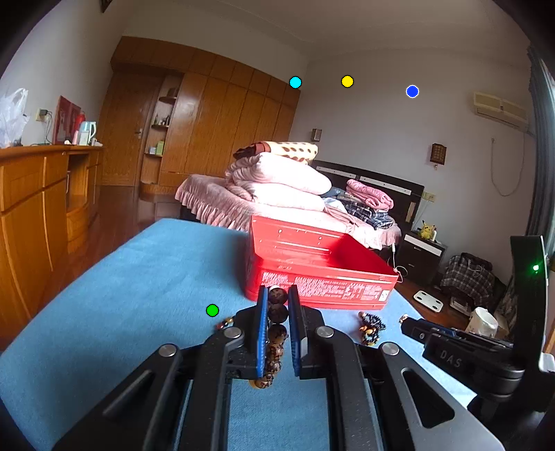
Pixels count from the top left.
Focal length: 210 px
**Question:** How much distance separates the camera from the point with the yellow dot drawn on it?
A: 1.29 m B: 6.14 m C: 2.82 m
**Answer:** C: 2.82 m

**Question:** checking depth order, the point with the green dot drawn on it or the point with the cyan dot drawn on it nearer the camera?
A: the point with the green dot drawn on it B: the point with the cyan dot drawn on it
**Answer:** A: the point with the green dot drawn on it

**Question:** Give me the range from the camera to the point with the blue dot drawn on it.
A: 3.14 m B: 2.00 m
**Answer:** B: 2.00 m

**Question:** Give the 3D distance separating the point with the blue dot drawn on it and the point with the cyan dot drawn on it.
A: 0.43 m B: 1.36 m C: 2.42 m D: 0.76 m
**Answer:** C: 2.42 m

